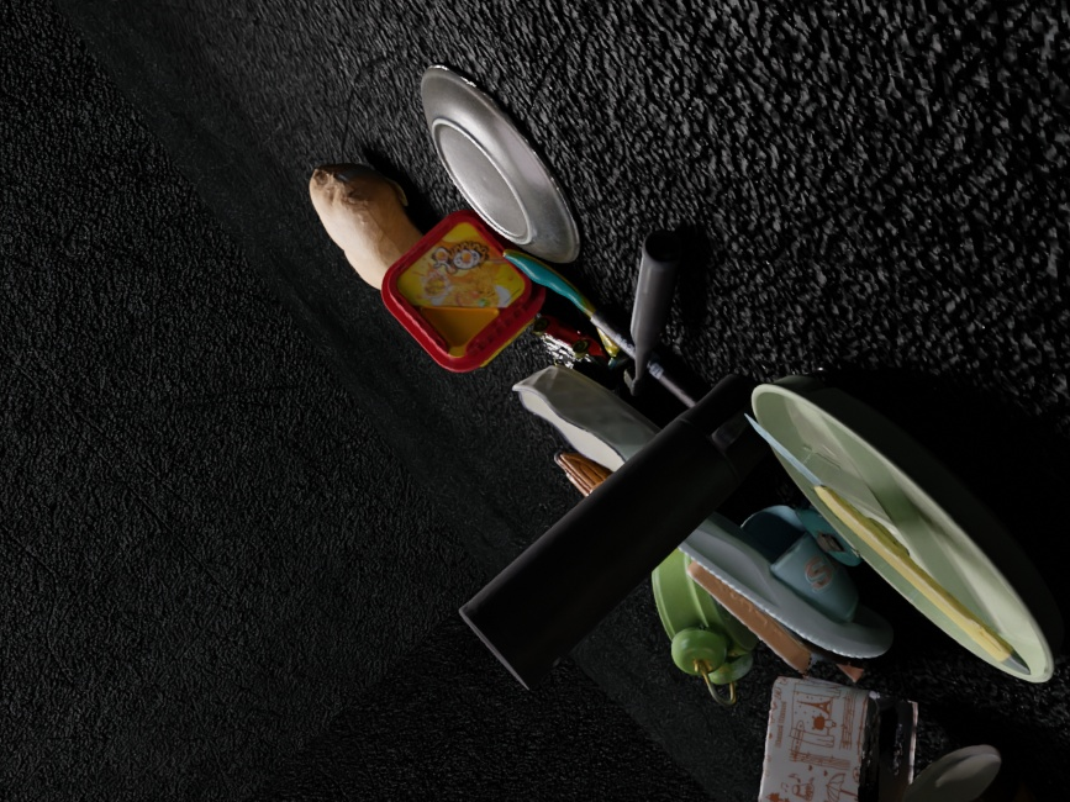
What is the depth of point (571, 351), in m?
0.96
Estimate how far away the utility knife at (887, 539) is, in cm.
63.7
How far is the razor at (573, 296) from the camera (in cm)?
91.0
